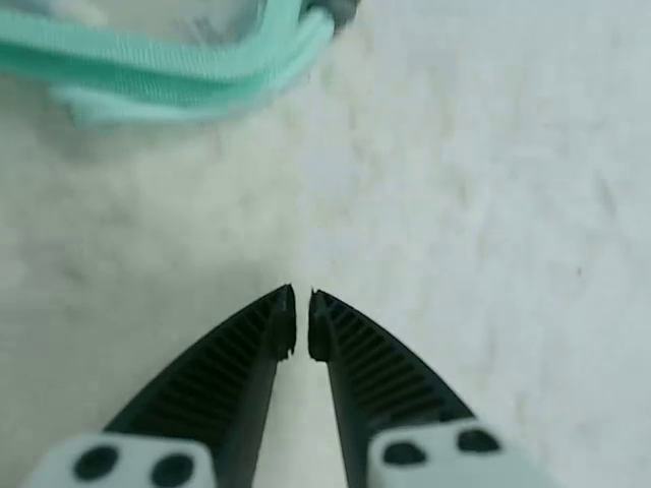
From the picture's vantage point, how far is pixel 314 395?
146 millimetres

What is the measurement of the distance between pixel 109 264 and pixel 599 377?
166 mm

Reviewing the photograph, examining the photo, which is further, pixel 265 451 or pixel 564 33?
pixel 564 33

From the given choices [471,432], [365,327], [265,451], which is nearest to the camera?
[471,432]

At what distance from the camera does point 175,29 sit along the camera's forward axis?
16.5cm

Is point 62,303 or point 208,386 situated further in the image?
point 62,303

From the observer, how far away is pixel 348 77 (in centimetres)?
16.7

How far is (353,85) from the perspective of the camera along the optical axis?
16.6cm

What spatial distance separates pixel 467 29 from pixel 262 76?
81 millimetres

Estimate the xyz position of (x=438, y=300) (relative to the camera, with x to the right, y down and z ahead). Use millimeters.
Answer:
(34, 19, 154)

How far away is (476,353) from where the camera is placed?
15.2cm

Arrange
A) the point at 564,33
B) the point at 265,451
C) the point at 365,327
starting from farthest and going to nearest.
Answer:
the point at 564,33
the point at 265,451
the point at 365,327

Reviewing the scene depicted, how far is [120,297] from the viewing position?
0.483ft

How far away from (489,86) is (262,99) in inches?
3.26

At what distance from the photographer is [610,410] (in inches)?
5.99

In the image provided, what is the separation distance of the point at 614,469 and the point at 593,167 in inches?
4.05

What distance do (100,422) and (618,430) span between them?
0.545 feet

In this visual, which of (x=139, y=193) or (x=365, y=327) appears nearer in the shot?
(x=365, y=327)

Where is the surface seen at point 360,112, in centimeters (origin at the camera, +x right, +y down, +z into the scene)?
(0.8, -4.7, 16.4)

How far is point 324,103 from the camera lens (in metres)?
0.16

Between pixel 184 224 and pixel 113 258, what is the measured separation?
0.03 m

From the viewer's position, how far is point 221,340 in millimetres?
108

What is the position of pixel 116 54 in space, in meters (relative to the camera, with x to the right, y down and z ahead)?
(-0.062, -0.054, 0.130)
